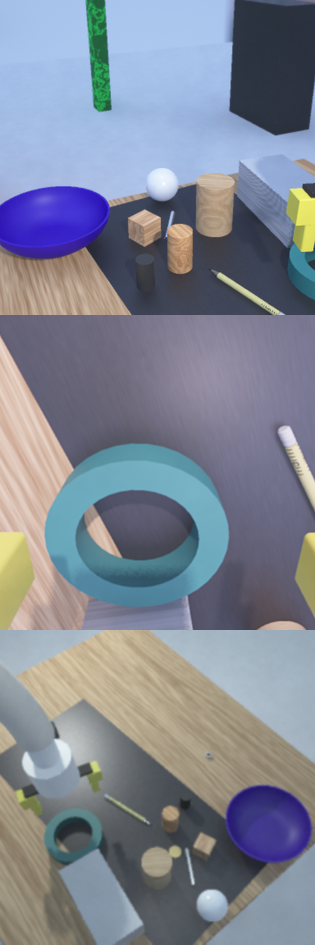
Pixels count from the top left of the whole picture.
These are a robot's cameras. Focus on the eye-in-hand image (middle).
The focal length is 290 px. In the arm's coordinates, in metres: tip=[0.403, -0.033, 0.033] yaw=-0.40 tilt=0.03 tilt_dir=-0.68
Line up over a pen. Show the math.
Pen: pixel (306, 478)
Going straight down, the gripper lands at: (162, 478)
Error right in the image ≈ 0.093 m
Error up in the image ≈ -0.011 m
Image right, in the arm's axes = (cos(yaw), sin(yaw)) = (cos(-0.40), sin(-0.40)) = (0.921, -0.389)
Image up, in the arm's axes = (-sin(yaw), cos(yaw)) = (0.389, 0.921)
Move = error right * image right + error up * image up = 0.093 * (0.921, -0.389) + (-0.011) * (0.389, 0.921) = (0.081, -0.046) m
Goal = tip + move = (0.403, -0.033) + (0.081, -0.046) = (0.484, -0.079) m
Length of the move = sqrt(0.081^2 + (-0.046)^2) = 0.093 m
Lined up to begin with (within 0.02 m)? 0.093 >= 0.02, so no
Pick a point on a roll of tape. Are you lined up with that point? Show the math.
Roll of tape: pixel (124, 573)
Going straight down, the gripper lands at: (162, 478)
Error right in the image ≈ -0.026 m
Error up in the image ≈ -0.082 m
Image right, in the arm's axes = (cos(yaw), sin(yaw)) = (cos(-0.40), sin(-0.40)) = (0.921, -0.389)
Image up, in the arm's axes = (-sin(yaw), cos(yaw)) = (0.389, 0.921)
Move = error right * image right + error up * image up = -0.026 * (0.921, -0.389) + (-0.082) * (0.389, 0.921) = (-0.056, -0.065) m
Goal = tip + move = (0.403, -0.033) + (-0.056, -0.065) = (0.347, -0.098) m
Length of the move = sqrt((-0.056)^2 + (-0.065)^2) = 0.086 m
Lined up (within 0.02 m)? 0.086 >= 0.02, so no
